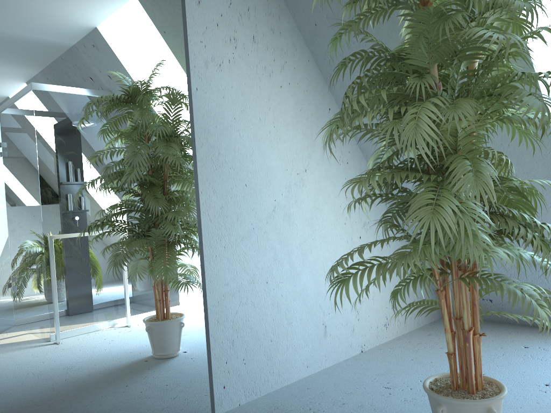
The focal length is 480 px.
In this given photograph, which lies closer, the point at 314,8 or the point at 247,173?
the point at 247,173

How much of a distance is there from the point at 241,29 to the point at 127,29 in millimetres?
644

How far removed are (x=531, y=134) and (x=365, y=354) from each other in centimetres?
171

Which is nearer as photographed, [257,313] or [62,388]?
[62,388]

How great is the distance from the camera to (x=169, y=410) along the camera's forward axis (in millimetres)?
2088

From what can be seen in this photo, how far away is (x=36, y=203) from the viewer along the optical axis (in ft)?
5.77

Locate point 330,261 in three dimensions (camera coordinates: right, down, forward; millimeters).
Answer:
(326, 329, 2850)

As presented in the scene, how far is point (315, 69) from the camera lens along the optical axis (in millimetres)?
2845

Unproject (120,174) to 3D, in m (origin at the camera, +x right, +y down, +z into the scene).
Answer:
(-0.65, -0.13, 1.99)

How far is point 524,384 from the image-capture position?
2.33 meters

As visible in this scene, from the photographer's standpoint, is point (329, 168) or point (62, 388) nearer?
point (62, 388)

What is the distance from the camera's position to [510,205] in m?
1.79

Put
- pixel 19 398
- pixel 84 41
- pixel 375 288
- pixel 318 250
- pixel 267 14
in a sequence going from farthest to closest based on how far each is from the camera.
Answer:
pixel 375 288 > pixel 318 250 > pixel 267 14 > pixel 84 41 > pixel 19 398

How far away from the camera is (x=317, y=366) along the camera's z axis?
2724mm

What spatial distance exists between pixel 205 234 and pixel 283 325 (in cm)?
70

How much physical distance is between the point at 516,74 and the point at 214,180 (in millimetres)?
1354

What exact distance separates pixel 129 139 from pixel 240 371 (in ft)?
4.02

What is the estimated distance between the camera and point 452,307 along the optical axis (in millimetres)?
3652

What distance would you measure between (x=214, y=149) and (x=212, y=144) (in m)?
0.03

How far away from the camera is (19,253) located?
1712 millimetres

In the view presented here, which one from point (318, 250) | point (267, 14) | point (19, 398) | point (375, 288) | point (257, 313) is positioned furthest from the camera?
point (375, 288)

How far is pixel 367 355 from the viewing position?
2.94 m

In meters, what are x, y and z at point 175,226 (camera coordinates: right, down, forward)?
(-0.45, 0.09, 2.16)
